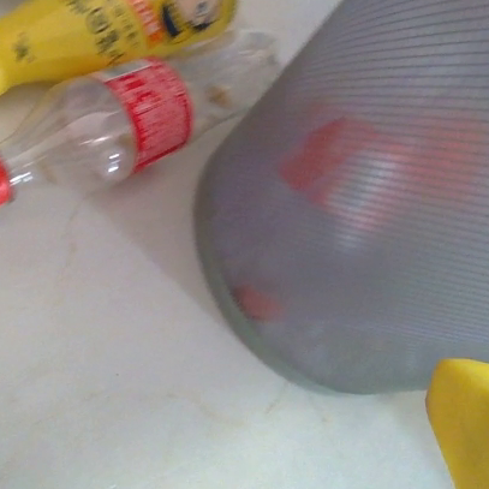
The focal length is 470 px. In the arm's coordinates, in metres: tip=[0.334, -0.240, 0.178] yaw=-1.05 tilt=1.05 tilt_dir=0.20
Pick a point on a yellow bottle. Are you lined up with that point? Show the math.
Yellow bottle: at (85, 6)
Where the gripper would land if lowered straight down: (28, 440)
Gap right in the picture ≈ -0.015 m (measured in the arm's xy plane; from this camera angle, the point appears right of the landing spot)
Gap up in the picture ≈ 0.215 m
Picture right, in the arm's axes = (cos(yaw), sin(yaw)) = (cos(-1.05), sin(-1.05)) = (0.498, -0.867)
Picture up, in the arm's axes = (-sin(yaw), cos(yaw)) = (0.867, 0.498)
Move = gap right × picture right + gap up × picture up = -0.015 × (0.498, -0.867) + 0.215 × (0.867, 0.498) = (0.179, 0.120) m
New position = tip + move = (0.334, -0.240) + (0.179, 0.120) = (0.513, -0.120) m
Length of the move = √(0.179² + 0.120²) = 0.216 m
Lined up (within 0.02 m)? 0.216 ≥ 0.02, so no
